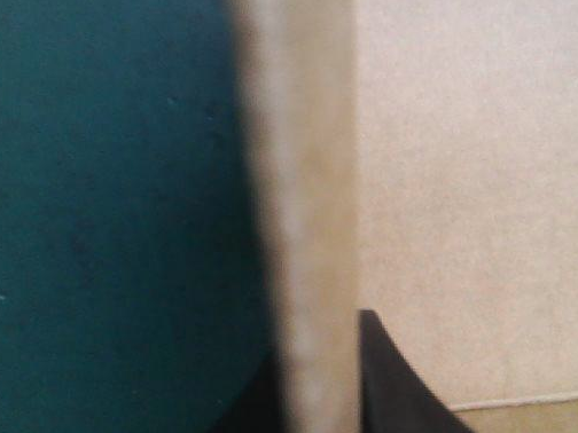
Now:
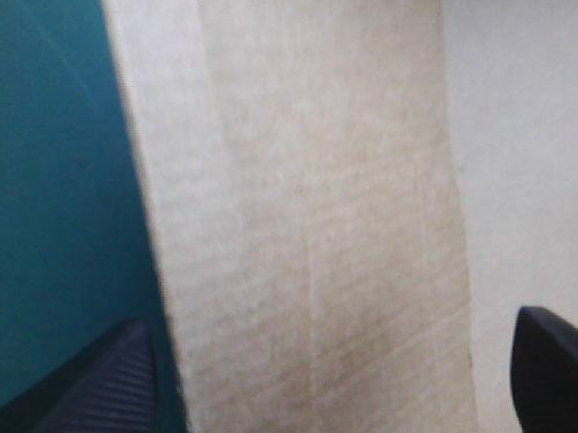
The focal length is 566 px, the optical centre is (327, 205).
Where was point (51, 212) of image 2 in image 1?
out of view
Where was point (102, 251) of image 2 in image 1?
[63, 90]
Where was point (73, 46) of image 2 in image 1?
out of view
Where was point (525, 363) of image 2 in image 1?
on the gripper
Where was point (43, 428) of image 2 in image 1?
on the gripper
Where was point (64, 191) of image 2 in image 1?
out of view
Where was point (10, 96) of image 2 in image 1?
out of view
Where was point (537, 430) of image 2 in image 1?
on the gripper
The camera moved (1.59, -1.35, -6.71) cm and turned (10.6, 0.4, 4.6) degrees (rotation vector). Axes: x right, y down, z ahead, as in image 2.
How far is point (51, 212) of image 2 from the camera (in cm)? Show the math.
Match in image 1: out of view, so can't triangulate
Depth by eye ≈ 20.4 cm
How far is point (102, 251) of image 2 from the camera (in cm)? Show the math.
Match in image 1: (63, 90)
Lens distortion: small
Without the rotation = (63, 90) rotated by (-10.6, -0.4, -4.6) degrees = (59, 217)
Shift in x = 59 - 102 = -43 px
Pixels from centre = 59 - 327 = -268 px
Depth = (focal length × move right - pixels from centre × move ahead) / shift = (566 × 1.59 - (-268) × (-6.71)) / (-43) = (899.94 - 1798.28) / (-43) = -898.34 / (-43) = 20.9 cm
